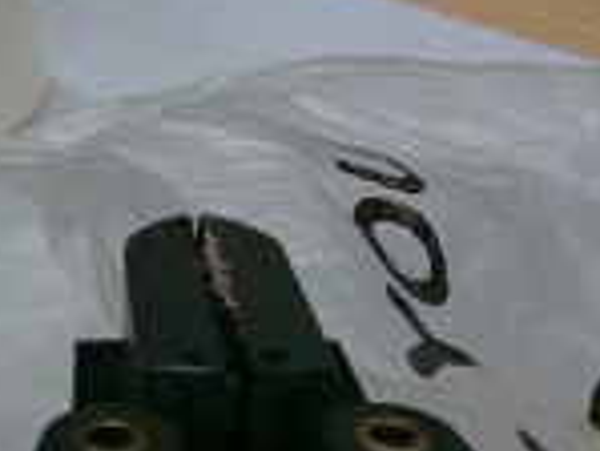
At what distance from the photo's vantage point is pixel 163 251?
0.316 ft

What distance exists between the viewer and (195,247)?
0.101 metres

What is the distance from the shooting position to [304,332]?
0.271 feet

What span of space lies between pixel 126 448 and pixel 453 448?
0.024 metres

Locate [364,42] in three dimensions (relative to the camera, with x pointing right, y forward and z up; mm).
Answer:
(27, 399, 81)

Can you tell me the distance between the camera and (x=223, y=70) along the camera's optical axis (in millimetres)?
390

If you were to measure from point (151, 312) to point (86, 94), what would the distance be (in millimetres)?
318

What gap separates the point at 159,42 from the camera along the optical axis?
403 mm

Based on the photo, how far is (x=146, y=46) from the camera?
0.402 m

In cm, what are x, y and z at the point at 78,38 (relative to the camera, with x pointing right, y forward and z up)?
(-10.6, 40.8, 9.0)

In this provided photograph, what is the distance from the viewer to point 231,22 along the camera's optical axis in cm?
41.1

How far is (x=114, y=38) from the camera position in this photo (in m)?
0.407

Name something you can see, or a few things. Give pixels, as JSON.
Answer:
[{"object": "bag", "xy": [565, 187]}]
